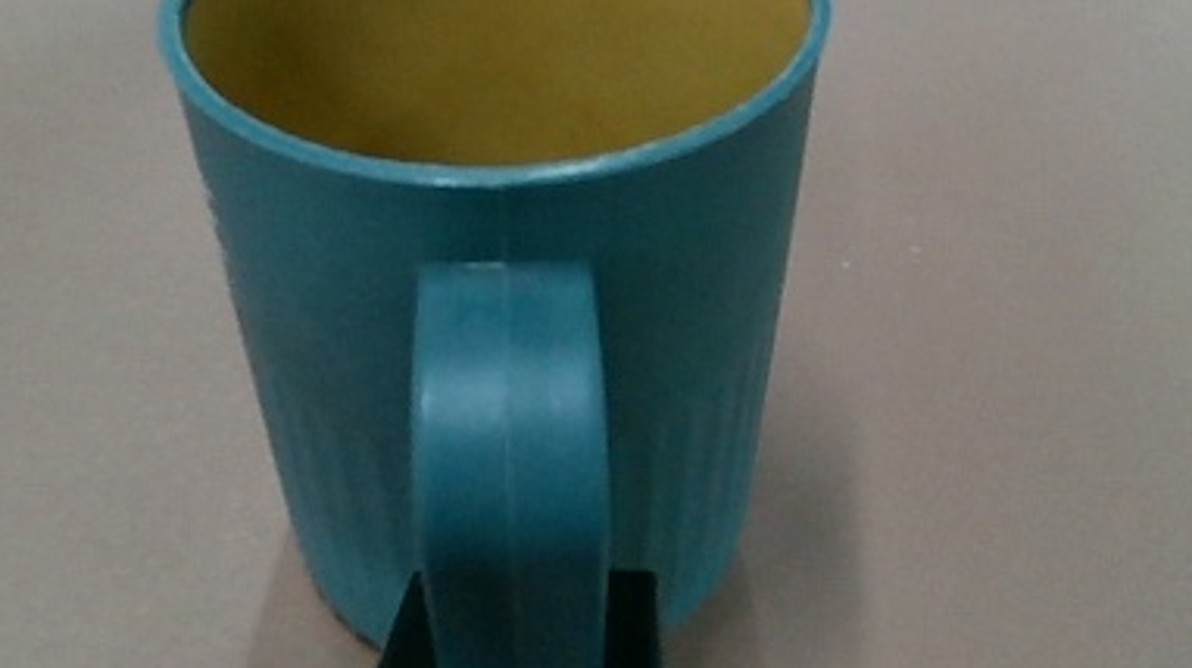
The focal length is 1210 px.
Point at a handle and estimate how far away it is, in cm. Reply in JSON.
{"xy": [513, 497], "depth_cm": 10.8}
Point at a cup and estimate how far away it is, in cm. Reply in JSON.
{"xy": [497, 95], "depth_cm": 18.4}
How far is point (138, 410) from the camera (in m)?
0.210
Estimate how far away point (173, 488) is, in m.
0.198
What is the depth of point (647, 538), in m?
0.155
